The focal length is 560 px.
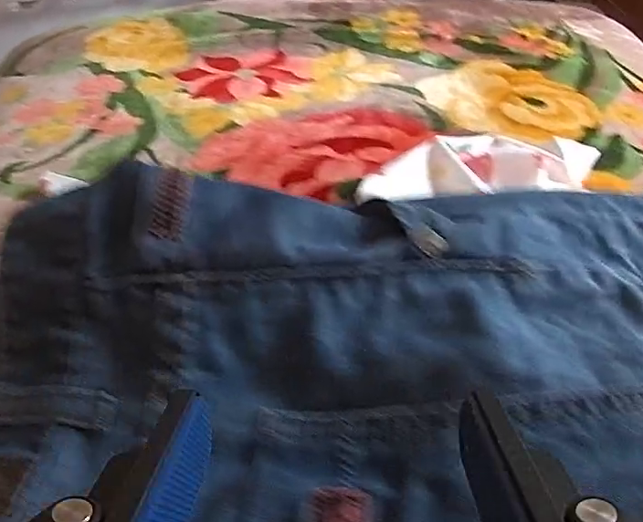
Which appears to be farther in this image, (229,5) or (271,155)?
(229,5)

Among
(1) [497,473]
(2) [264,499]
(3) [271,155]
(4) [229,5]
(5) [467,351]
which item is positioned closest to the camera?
(1) [497,473]

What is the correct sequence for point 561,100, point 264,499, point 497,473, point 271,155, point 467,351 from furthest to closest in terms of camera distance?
point 561,100 > point 271,155 > point 467,351 > point 264,499 > point 497,473

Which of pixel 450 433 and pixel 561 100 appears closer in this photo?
pixel 450 433

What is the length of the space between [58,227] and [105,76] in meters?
0.844

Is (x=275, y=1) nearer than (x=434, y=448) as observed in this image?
No

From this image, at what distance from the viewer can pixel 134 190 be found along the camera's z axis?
0.203 metres

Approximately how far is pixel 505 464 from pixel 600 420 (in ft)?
0.311

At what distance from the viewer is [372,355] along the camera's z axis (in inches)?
7.13

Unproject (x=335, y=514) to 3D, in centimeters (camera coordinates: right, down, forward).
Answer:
(0.4, 7.3, 15.1)

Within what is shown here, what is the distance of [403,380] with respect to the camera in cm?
17.5

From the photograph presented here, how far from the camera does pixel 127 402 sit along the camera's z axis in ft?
0.587

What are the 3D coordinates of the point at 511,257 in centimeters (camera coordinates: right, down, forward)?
(7.1, -0.1, 20.4)

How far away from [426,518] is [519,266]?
0.330ft

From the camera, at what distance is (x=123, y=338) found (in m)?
0.189

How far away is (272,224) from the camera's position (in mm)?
202

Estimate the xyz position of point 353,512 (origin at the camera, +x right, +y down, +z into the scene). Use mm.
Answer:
(9, 72, 151)

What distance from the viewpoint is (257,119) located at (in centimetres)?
84.6

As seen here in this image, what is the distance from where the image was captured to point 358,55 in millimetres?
1009

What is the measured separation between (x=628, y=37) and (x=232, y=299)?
4.641ft

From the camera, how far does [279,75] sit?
3.140 ft

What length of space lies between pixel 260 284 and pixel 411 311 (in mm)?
52

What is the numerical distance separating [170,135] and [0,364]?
0.653 metres
